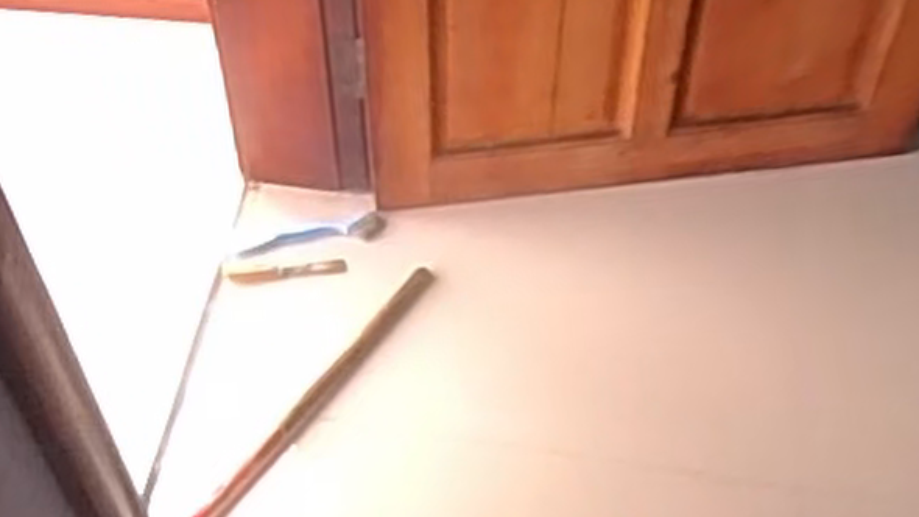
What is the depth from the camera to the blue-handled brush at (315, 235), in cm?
173.2
